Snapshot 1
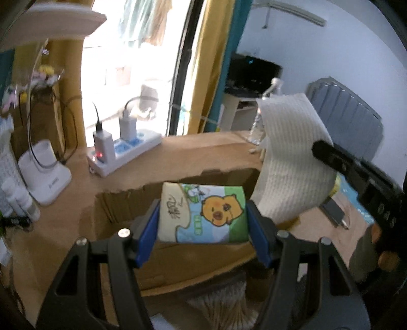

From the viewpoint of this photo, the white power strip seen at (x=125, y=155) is 30 cm away.
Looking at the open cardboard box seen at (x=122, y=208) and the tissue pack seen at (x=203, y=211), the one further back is the open cardboard box.
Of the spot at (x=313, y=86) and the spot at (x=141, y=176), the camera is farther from the spot at (x=313, y=86).
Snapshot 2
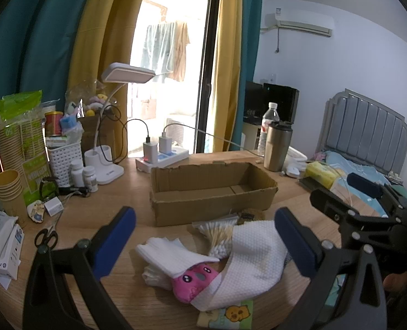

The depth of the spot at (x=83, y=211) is 29 cm.
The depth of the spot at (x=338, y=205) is 10 cm.
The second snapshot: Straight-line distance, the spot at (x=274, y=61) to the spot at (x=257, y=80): 39 cm.
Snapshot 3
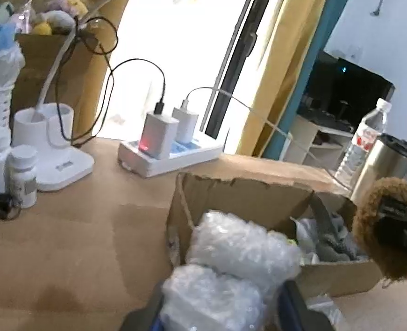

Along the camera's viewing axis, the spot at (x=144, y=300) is 22 cm out.
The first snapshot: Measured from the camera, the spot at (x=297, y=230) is 25 cm away.
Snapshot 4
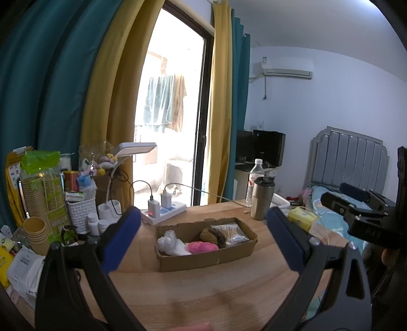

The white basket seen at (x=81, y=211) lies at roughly 35 cm from the camera.
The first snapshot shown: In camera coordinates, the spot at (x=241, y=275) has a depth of 16 cm.
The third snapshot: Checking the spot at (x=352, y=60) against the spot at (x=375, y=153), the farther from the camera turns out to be the spot at (x=352, y=60).
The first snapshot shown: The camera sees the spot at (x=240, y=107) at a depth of 127 cm.
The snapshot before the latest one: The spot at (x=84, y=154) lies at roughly 38 cm from the camera.
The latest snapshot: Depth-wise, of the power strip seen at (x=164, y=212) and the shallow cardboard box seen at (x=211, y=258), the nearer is the shallow cardboard box.
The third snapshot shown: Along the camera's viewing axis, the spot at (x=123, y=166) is 41 cm out.
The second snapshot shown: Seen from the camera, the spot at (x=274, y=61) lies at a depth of 182 cm.
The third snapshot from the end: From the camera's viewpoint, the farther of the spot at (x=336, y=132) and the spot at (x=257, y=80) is the spot at (x=257, y=80).
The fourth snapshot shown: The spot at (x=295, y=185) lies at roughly 203 cm from the camera.
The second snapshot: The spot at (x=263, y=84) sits 184 cm from the camera.
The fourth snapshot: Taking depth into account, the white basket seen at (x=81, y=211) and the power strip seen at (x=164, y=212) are 31 cm apart.
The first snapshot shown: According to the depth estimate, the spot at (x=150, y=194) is 20 cm from the camera.
